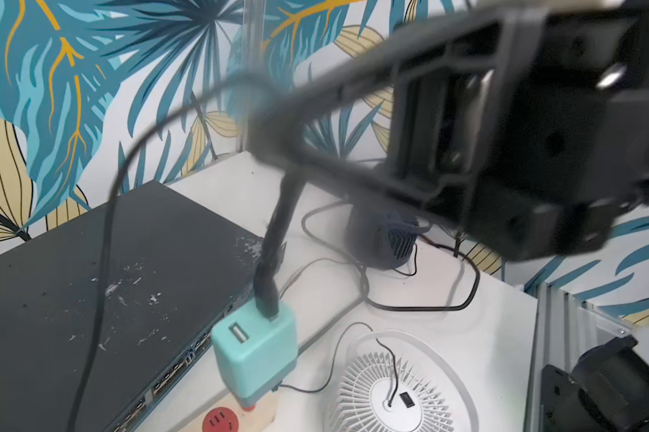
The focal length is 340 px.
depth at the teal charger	158 mm
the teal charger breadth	43 mm
